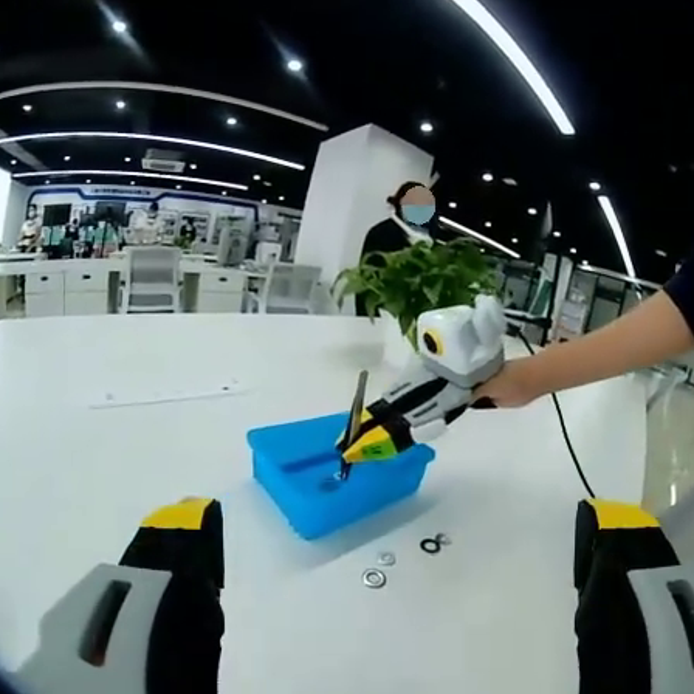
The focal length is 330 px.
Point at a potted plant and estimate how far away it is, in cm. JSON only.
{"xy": [415, 279], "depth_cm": 68.6}
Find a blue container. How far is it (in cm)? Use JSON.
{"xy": [295, 456], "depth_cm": 34.4}
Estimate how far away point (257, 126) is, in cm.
329.5
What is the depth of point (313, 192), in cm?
357.1
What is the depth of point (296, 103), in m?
2.71
